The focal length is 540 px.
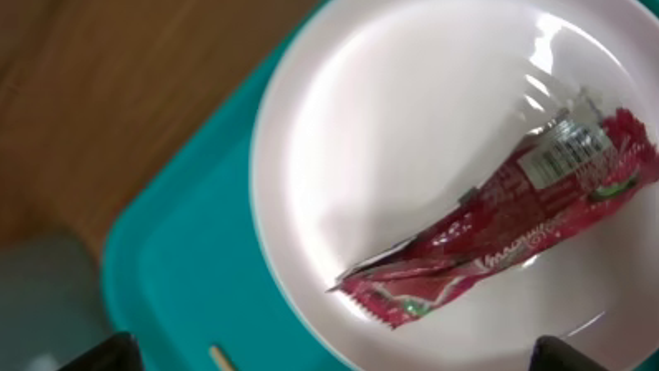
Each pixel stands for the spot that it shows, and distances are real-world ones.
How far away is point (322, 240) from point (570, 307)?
4.48 inches

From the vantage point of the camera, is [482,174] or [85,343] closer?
[482,174]

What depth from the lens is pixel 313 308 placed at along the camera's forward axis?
0.258 m

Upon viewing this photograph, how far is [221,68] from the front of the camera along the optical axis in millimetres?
287

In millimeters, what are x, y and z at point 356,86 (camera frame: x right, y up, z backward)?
(12, 45, -242)

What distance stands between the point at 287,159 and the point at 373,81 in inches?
2.14

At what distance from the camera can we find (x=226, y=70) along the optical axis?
28.6 centimetres

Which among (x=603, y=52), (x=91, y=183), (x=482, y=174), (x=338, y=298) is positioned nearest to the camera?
(x=603, y=52)

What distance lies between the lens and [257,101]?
0.873 feet

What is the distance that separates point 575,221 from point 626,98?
2.16 inches

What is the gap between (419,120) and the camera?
0.241 meters

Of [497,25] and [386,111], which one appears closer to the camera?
[497,25]

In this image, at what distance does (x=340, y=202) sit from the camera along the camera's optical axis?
0.853 feet

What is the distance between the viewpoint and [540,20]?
20.6cm

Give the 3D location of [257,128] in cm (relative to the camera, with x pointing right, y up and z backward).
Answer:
(-3.3, 2.7, -24.7)

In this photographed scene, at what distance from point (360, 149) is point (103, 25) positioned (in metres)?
0.179

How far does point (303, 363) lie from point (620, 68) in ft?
0.656

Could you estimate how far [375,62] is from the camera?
235 millimetres

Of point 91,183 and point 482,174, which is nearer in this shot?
point 482,174

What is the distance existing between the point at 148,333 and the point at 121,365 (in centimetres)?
24.0

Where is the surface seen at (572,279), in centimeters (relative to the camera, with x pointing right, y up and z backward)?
(10.1, -3.9, -22.4)

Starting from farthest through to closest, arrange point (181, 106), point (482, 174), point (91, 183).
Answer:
point (91, 183) > point (181, 106) > point (482, 174)

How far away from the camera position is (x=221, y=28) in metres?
0.285
